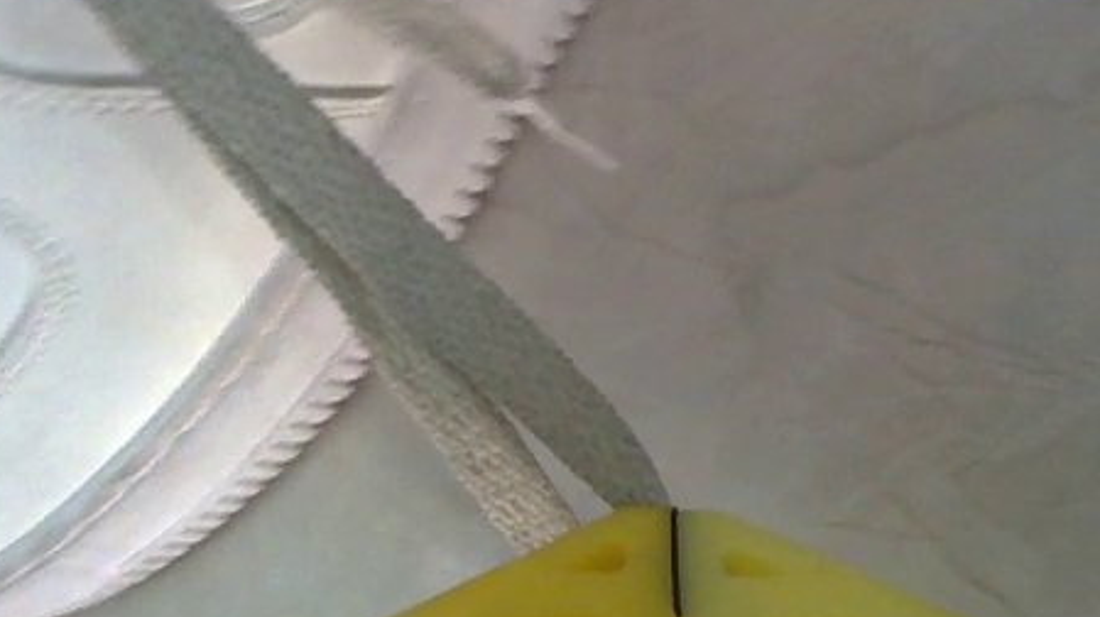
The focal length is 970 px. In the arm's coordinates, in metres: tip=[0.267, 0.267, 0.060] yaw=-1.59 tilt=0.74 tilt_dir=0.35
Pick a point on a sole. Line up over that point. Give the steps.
Sole: at (207, 456)
Where the gripper would land: (779, 518)
Error right in the image: about -0.089 m
Error up in the image: about 0.008 m
Image right, in the arm's axes = (cos(yaw), sin(yaw)) = (cos(-1.59), sin(-1.59)) = (-0.019, -1.000)
Image up, in the arm's axes = (-sin(yaw), cos(yaw)) = (1.000, -0.019)
Move = error right * image right + error up * image up = -0.089 * (-0.019, -1.000) + 0.008 * (1.000, -0.019) = (0.010, 0.089) m
Target = tip + move = (0.267, 0.267) + (0.010, 0.089) = (0.277, 0.356) m
Distance to move = sqrt(0.010^2 + 0.089^2) = 0.090 m
Already lined up (within 0.02 m)? 0.090 >= 0.02, so no
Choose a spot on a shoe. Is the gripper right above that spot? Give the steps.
Shoe: at (64, 233)
Where the gripper would land: (779, 518)
Error right in the image: about -0.087 m
Error up in the image: about 0.039 m
Image right, in the arm's axes = (cos(yaw), sin(yaw)) = (cos(-1.59), sin(-1.59)) = (-0.019, -1.000)
Image up, in the arm's axes = (-sin(yaw), cos(yaw)) = (1.000, -0.019)
Move = error right * image right + error up * image up = -0.087 * (-0.019, -1.000) + 0.039 * (1.000, -0.019) = (0.041, 0.086) m
Target = tip + move = (0.267, 0.267) + (0.041, 0.086) = (0.308, 0.353) m
Distance to move = sqrt(0.041^2 + 0.086^2) = 0.095 m
Lined up (within 0.02 m)? 0.095 >= 0.02, so no
